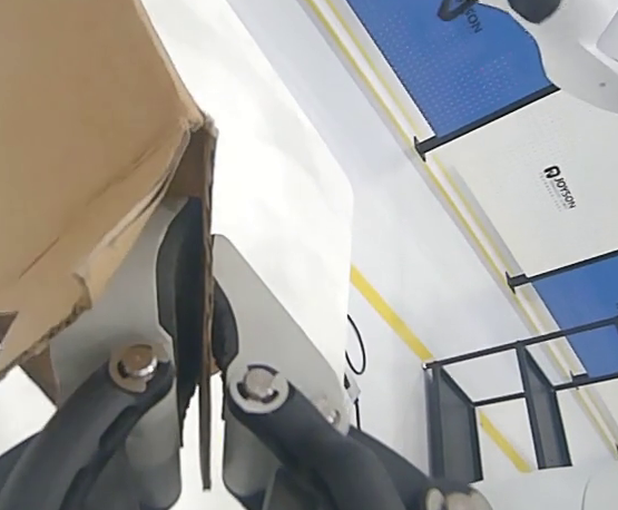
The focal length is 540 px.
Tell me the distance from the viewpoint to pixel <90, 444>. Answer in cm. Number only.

7.2

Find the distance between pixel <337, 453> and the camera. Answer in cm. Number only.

7.7

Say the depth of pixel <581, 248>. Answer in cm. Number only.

385.4

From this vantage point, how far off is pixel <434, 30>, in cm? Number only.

311.6

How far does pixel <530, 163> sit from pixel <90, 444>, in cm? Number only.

378.7

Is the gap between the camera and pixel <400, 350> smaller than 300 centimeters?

yes

